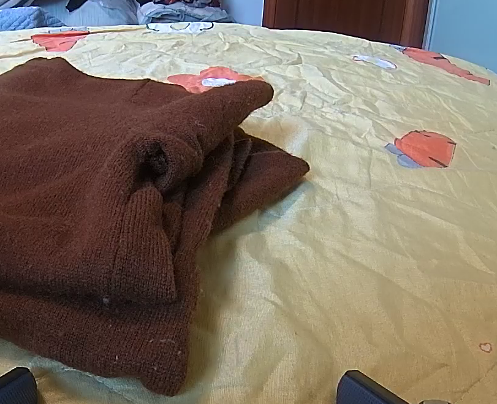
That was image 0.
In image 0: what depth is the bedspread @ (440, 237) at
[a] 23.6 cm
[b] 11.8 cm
a
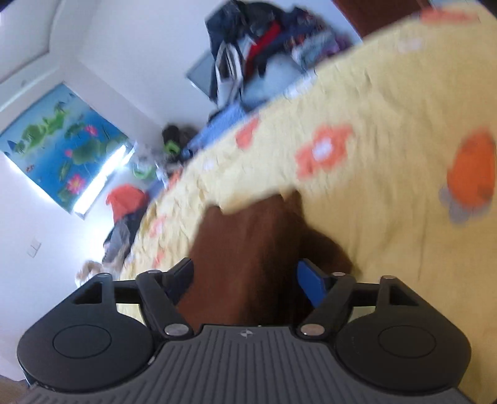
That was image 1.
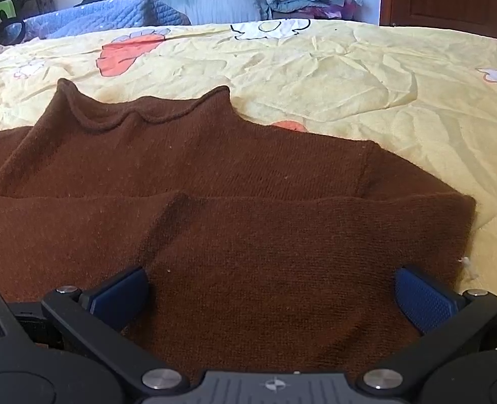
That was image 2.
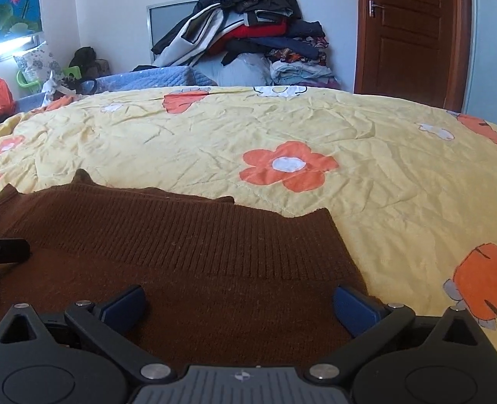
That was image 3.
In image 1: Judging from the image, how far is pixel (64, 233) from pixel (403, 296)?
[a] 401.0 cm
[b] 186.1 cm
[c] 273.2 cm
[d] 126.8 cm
c
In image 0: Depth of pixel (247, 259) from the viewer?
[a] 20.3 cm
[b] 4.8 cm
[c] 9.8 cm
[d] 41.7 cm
a
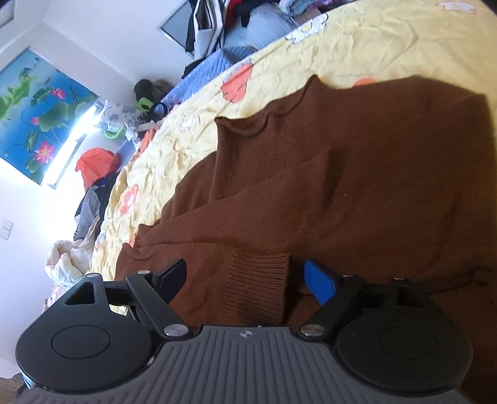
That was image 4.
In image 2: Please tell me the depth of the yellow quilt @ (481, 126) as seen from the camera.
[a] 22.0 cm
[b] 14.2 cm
a
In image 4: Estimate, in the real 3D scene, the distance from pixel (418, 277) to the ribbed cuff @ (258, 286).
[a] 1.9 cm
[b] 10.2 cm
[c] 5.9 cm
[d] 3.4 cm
b
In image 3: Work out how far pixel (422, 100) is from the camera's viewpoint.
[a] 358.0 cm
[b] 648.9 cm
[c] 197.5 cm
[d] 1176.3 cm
c
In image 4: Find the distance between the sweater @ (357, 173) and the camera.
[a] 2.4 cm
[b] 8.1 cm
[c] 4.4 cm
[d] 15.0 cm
d
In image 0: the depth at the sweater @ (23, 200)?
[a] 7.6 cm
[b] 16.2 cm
b
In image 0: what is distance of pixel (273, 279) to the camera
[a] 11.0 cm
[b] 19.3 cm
b
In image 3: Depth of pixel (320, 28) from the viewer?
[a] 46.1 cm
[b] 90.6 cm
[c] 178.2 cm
c
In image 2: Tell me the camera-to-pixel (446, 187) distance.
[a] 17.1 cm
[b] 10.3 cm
a
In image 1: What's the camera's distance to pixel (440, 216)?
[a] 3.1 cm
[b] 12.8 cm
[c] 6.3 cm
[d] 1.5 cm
b
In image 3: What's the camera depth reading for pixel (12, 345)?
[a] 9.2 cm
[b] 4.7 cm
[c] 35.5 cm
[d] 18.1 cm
b
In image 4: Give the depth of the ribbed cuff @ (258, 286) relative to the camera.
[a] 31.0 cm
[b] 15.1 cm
b
